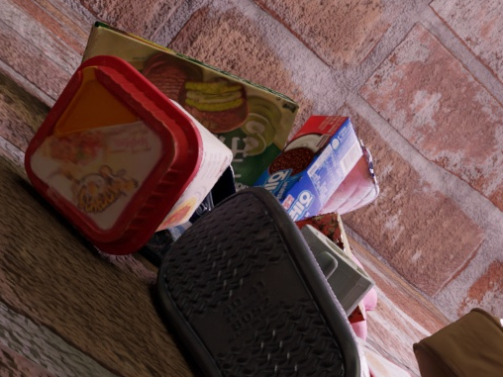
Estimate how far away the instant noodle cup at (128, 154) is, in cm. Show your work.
Endpoints: (54, 103), (191, 217)
True size ~ 13.3 cm
Size in pixels = sqrt((191 - 54)**2 + (217 - 103)**2) = 178 px
Focal length ~ 910 px
Distance from the camera = focal length * true size / size in pixels = 910 * 13.3 / 178 = 68.0 cm
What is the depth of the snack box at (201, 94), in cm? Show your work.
Endpoints: (82, 57), (287, 140)
True size ~ 24.5 cm
Size in pixels = sqrt((287 - 82)**2 + (140 - 57)**2) = 221 px
Distance from the camera = focal length * true size / size in pixels = 910 * 24.5 / 221 = 100.9 cm
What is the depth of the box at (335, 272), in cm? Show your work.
Endpoints: (305, 219), (364, 330)
True size ~ 12.9 cm
Size in pixels = sqrt((364 - 305)**2 + (330 - 219)**2) = 126 px
Distance from the camera = focal length * true size / size in pixels = 910 * 12.9 / 126 = 93.2 cm
